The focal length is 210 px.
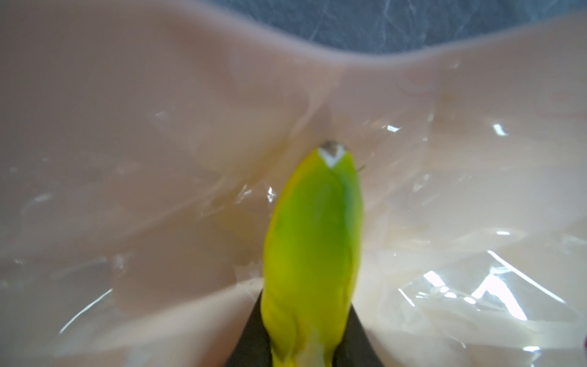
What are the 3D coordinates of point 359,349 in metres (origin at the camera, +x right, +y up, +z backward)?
(0.019, -0.047, -0.061)

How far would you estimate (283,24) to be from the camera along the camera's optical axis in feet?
0.240

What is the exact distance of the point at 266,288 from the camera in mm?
74

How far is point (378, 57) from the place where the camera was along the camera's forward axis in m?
0.082

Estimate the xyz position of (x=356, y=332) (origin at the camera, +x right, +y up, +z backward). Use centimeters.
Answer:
(2.0, -4.6, -6.6)

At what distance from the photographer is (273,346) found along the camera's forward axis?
0.068 m

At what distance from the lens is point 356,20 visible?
3.09 inches

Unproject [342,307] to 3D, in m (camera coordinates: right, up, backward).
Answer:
(0.016, -0.039, -0.068)

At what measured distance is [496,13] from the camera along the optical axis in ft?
0.289

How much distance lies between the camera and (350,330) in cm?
6.7

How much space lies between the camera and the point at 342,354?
60 millimetres

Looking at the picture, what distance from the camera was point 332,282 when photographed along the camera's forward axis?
0.220 ft

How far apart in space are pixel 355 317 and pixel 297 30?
98 mm

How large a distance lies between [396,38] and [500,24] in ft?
0.163
